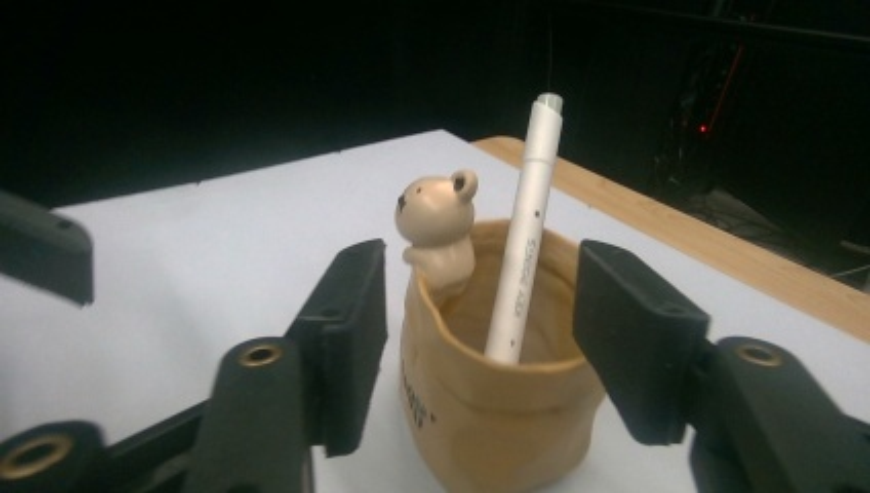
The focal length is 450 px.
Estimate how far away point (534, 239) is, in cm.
16.2
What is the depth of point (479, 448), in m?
0.139
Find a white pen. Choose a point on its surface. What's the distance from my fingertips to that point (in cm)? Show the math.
Where the fingertips would meet: pixel (470, 272), depth ≈ 11.2 cm
White pen: pixel (524, 233), depth ≈ 16.2 cm
Forward = object depth - fingertip depth = 16.2 - 11.2 = 5.0 cm
Right of the fingertips ≈ 2.3 cm
Down from the fingertips ≈ -1.1 cm
Total distance = √(forward² + right² + down²) = √(5.0² + 2.3² + (-1.1)²) = 5.6 cm
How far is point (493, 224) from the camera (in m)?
0.177
